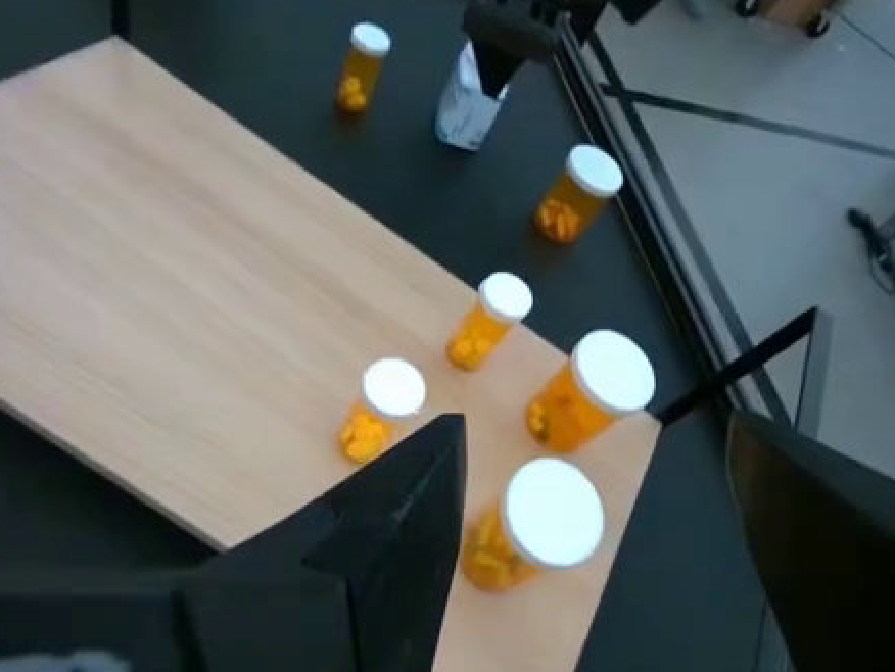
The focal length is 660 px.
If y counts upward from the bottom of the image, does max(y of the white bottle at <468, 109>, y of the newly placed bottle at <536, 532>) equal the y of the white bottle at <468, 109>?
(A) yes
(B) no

A

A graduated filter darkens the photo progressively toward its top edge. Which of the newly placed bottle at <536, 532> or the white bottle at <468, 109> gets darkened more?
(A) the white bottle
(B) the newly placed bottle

A

